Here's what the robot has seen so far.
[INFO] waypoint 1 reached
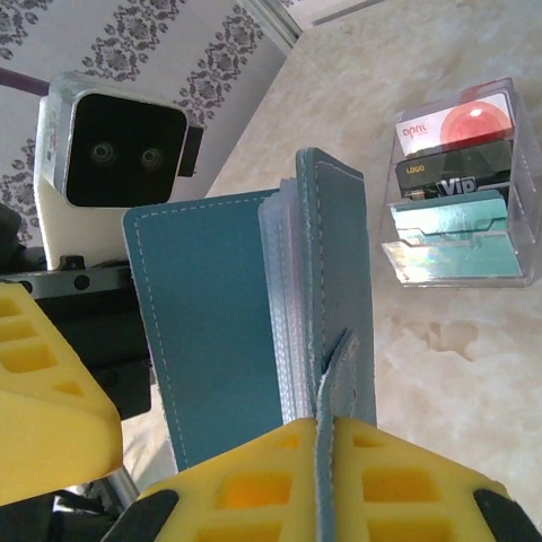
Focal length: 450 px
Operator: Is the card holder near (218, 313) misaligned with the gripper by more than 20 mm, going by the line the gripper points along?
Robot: yep
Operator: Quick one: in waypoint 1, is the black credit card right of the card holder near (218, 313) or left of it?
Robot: right
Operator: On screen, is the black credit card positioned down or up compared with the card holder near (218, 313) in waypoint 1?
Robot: up
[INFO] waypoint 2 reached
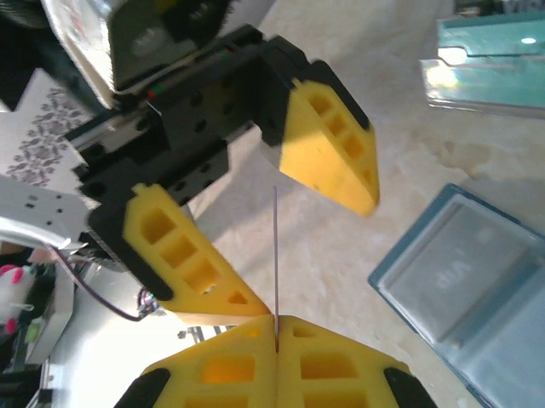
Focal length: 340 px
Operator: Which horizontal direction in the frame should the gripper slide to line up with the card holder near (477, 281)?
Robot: right
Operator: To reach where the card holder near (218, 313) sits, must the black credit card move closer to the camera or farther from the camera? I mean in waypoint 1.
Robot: closer
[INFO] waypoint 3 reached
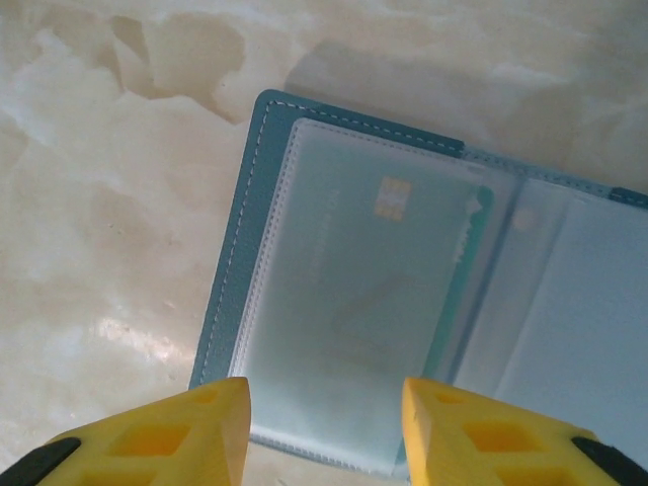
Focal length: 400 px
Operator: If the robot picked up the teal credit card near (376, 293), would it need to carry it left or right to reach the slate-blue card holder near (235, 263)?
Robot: left
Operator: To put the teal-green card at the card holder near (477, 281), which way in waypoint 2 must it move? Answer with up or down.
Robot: down
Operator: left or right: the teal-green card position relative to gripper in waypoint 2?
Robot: right
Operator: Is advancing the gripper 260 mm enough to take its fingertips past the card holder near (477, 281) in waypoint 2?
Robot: yep
